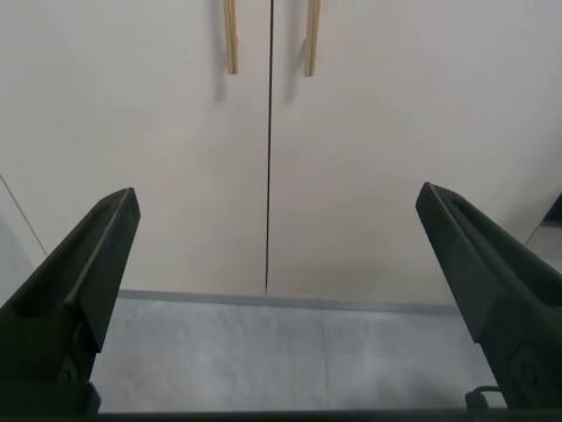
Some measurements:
The spot at <269, 160> has a depth from the camera of 48.3 cm.
The straight-line distance between the spot at <272, 189> and the grey floor at <265, 351> is 37.3 cm.
For the cabinet doors at <406, 152> versus the grey floor at <265, 351>, the deeper object is the grey floor.
The spot at <281, 215> lies at roughly 54.8 cm from the camera.
The spot at <302, 338> is more remote from the camera than the spot at <272, 189> by 24.5 cm.
As for the spot at <156, 277> and the spot at <396, 210>, the farther away is the spot at <156, 277>.
The spot at <376, 219> sits 56.1 cm from the camera.
distance from the spot at <396, 210> to the cabinet doors at <406, 152> is roughly 9.8 cm
